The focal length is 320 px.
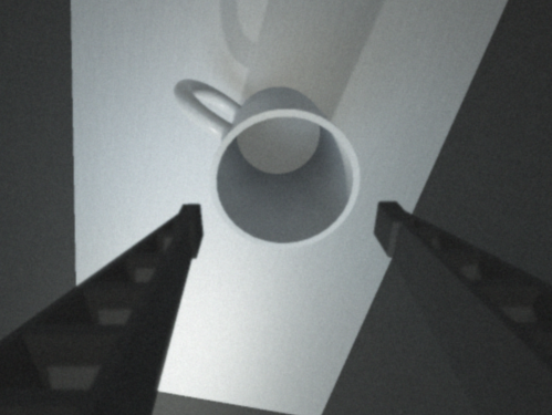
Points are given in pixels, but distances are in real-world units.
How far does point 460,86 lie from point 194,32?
0.19 meters

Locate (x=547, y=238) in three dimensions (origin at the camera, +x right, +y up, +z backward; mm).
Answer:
(229, -25, -288)

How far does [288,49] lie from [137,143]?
135mm

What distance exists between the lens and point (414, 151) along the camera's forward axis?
0.25 m

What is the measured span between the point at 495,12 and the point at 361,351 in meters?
0.31

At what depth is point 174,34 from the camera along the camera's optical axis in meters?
0.21

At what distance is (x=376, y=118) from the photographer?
0.24m

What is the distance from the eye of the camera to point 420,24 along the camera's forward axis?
20.9 centimetres

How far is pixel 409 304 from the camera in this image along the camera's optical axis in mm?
318

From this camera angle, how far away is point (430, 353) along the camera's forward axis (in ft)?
1.14

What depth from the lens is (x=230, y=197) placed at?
169 millimetres

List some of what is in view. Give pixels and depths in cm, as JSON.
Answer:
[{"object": "mug", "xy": [274, 164], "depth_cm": 24.6}]

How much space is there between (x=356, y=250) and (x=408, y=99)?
0.13 meters

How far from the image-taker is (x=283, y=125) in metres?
0.23

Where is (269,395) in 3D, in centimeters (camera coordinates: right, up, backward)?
(-0.9, -21.1, -37.3)
